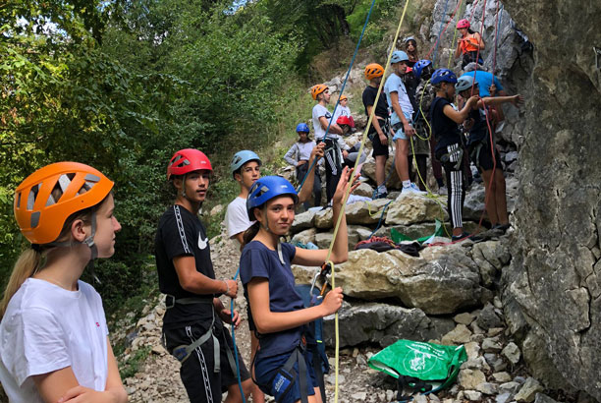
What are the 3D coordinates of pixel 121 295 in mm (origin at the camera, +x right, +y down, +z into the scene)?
(-3535, 1850, 10781)

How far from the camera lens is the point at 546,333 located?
4137mm

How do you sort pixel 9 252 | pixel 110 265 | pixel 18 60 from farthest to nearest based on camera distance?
pixel 110 265 → pixel 9 252 → pixel 18 60

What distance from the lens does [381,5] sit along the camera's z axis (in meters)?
20.6

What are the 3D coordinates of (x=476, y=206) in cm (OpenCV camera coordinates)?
(229, 7, 709)

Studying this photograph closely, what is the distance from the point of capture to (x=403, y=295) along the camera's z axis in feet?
18.5

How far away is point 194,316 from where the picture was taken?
3.30 meters

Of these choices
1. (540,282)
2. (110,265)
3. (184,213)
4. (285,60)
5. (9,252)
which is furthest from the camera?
(285,60)

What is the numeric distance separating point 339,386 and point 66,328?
378 centimetres

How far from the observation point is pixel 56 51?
679 cm

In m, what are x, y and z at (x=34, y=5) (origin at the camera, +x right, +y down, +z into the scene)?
(-3.11, -2.29, 6.40)

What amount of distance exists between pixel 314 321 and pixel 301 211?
7500mm

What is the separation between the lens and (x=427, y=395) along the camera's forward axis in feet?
15.3

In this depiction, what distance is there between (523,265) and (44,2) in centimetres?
603

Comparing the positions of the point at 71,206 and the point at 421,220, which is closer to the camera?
the point at 71,206

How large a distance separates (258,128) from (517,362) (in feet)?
42.0

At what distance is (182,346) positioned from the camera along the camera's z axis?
3.26m

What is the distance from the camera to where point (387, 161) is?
1038 cm

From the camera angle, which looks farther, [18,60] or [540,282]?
[18,60]

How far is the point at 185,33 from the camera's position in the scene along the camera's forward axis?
61.2ft

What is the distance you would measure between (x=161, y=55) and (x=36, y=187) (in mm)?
17603

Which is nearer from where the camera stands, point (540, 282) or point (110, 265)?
point (540, 282)

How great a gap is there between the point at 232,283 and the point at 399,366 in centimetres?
216
